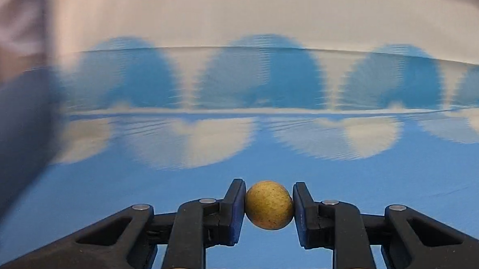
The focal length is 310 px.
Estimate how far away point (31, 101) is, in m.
0.48
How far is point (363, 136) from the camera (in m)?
0.59
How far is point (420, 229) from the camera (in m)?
0.08
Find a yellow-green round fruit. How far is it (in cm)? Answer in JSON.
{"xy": [269, 203], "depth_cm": 12.6}
